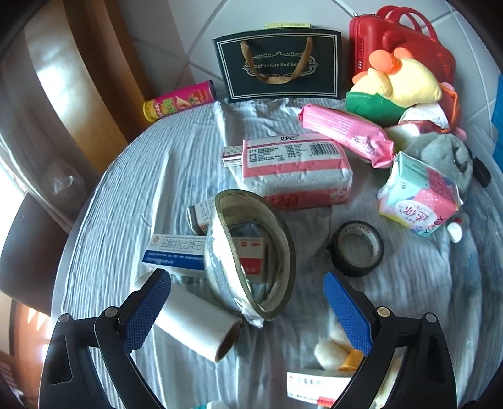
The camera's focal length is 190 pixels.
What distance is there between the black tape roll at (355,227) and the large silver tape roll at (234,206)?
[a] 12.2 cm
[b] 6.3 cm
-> a
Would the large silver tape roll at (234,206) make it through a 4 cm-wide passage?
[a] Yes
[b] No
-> b
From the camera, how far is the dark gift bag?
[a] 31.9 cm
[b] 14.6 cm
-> a
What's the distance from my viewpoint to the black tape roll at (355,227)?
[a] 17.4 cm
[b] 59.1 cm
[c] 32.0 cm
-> a
